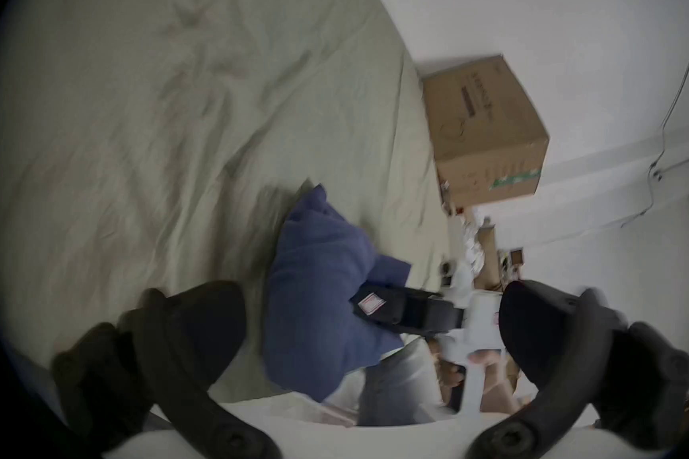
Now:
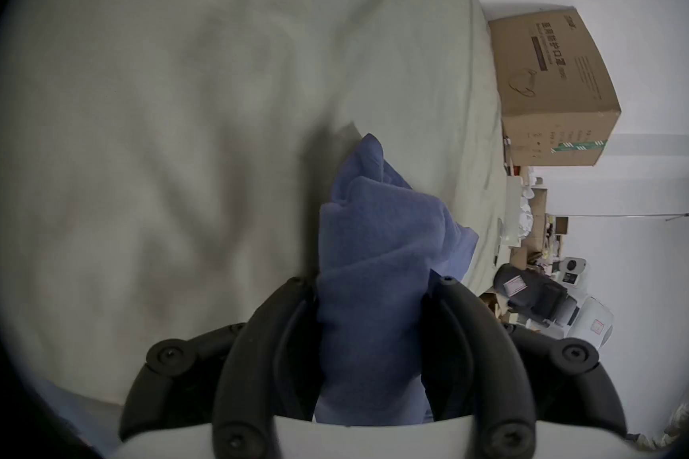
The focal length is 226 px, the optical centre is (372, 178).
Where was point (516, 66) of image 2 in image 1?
[446, 115]
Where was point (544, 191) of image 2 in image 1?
[492, 228]
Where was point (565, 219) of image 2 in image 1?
[520, 250]
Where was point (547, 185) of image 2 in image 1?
[494, 222]
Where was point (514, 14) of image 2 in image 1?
[445, 67]
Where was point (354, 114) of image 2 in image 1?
[277, 151]
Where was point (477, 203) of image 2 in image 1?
[412, 239]
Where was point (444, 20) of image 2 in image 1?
[368, 78]
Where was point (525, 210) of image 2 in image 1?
[471, 245]
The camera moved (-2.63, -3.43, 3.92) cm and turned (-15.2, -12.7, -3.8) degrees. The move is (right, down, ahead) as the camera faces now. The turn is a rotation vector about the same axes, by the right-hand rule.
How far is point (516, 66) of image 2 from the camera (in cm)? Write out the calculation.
Same point in image 1: (446, 115)
Lens distortion: too large to triangulate
Depth ≈ 76.2 cm
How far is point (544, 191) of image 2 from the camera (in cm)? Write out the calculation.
Same point in image 1: (492, 228)
Lens distortion: too large to triangulate
Depth ≈ 151.8 cm
